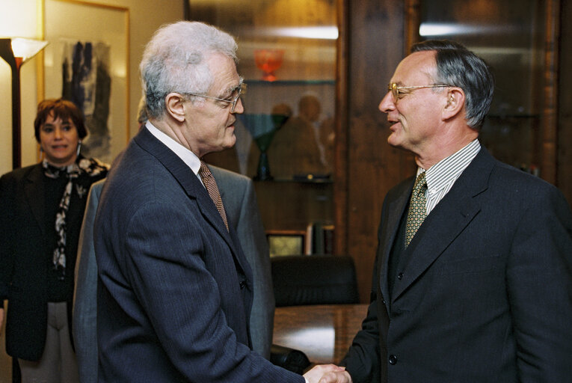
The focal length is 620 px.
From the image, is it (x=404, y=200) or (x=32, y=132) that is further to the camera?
(x=32, y=132)

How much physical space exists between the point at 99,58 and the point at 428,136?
2782 mm

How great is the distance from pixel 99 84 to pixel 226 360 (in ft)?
9.84

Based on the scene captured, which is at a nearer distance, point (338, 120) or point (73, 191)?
point (73, 191)

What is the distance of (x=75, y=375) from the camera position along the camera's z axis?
10.2ft

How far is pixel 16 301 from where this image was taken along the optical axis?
3031mm

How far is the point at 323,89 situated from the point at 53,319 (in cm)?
227

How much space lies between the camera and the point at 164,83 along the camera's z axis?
152 cm

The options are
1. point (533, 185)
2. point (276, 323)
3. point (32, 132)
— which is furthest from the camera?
point (32, 132)

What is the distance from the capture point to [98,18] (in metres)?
3.96

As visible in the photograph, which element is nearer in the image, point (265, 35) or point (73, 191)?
point (73, 191)

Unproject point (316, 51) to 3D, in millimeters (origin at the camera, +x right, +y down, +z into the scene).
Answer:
(211, -962, 4273)

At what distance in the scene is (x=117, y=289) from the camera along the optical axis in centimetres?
142

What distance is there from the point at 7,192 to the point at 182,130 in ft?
6.31

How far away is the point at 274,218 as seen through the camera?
14.3ft

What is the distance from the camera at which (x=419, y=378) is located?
1.60 meters

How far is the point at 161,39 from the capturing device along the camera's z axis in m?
1.52

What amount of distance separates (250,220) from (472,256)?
3.28 feet

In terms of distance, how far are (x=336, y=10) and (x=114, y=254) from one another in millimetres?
3121

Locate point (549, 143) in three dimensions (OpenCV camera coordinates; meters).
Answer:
(1.73, -0.31, 4.05)

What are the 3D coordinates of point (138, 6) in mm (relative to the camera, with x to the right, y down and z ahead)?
(-998, -1254, 4199)

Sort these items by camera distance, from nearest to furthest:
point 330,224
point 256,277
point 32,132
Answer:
point 256,277, point 32,132, point 330,224

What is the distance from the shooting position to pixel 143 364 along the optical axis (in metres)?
1.42
